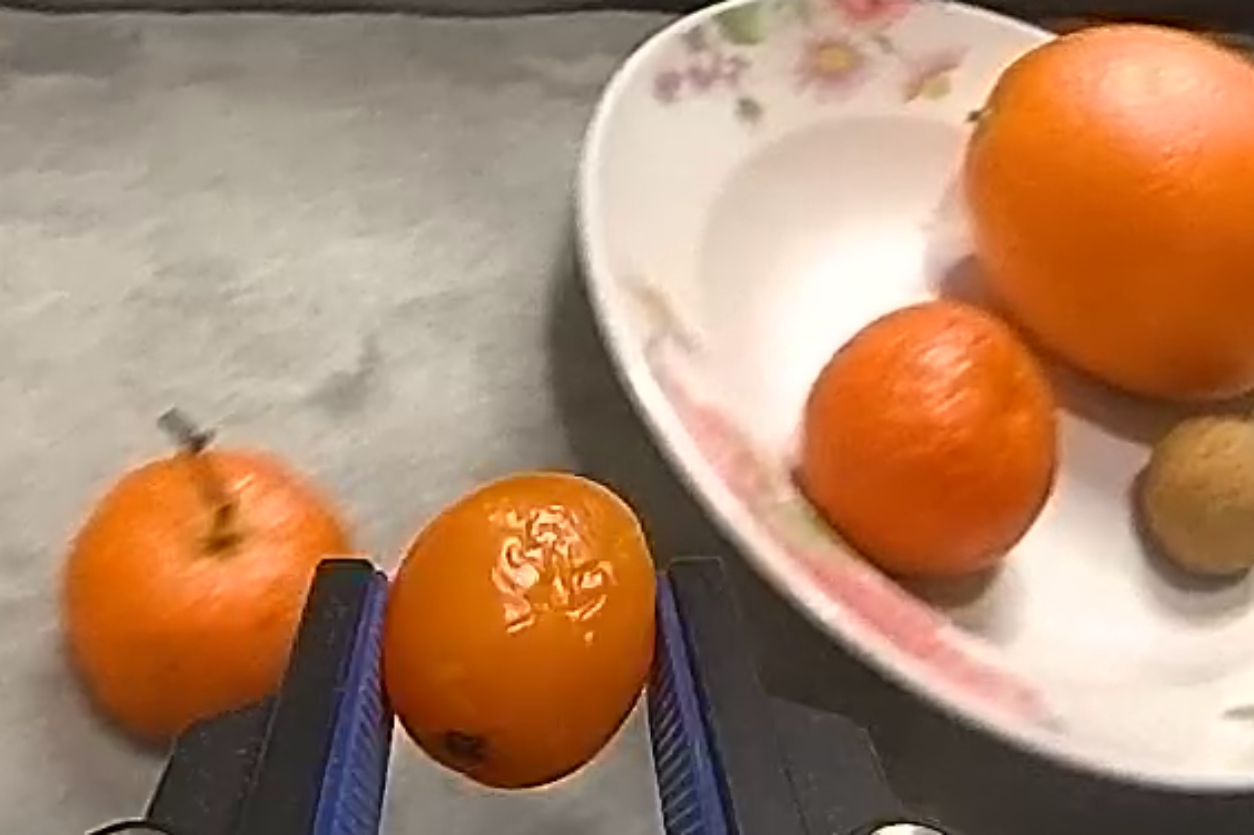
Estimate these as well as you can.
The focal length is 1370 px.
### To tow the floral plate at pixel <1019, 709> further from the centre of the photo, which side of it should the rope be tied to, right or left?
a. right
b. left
a. right

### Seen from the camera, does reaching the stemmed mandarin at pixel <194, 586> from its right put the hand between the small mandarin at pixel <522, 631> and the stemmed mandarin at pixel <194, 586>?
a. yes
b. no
a. yes

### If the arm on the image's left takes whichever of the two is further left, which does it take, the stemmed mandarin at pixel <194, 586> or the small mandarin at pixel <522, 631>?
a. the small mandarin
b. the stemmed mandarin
b. the stemmed mandarin

